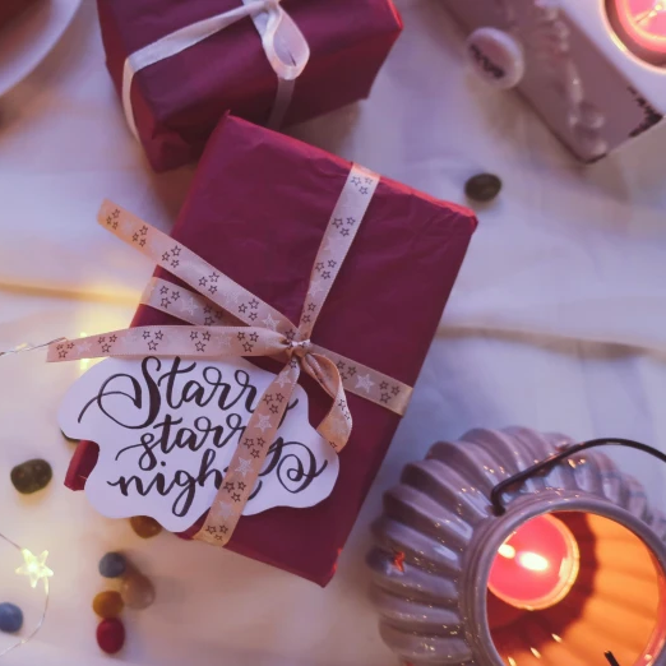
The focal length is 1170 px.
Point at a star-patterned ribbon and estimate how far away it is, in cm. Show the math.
Pixel: (246, 338)
Endpoints: (111, 203), (346, 443)
Size in pixels = √((346 - 111)² + (443 - 203)²) = 336 px
Actual size ≈ 12.6 cm
Distance from the camera = focal length × actual size / size in pixels = 1170 × 12.6 / 336 = 43.9 cm
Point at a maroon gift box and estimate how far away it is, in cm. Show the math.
Pixel: (354, 320)
Endpoints: (311, 148), (327, 581)
Size in pixels = √((327 - 311)² + (581 - 148)²) = 433 px
Actual size ≈ 16.4 cm
Distance from the camera = focal length × actual size / size in pixels = 1170 × 16.4 / 433 = 44.3 cm
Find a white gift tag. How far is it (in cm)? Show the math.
Pixel: (186, 438)
Endpoints: (59, 417), (337, 461)
Size in pixels = √((337 - 59)² + (461 - 417)²) = 281 px
Actual size ≈ 10.5 cm
Distance from the camera = focal length × actual size / size in pixels = 1170 × 10.5 / 281 = 43.7 cm
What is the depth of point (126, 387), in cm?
43.7
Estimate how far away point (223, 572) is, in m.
0.49
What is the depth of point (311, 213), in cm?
44.1
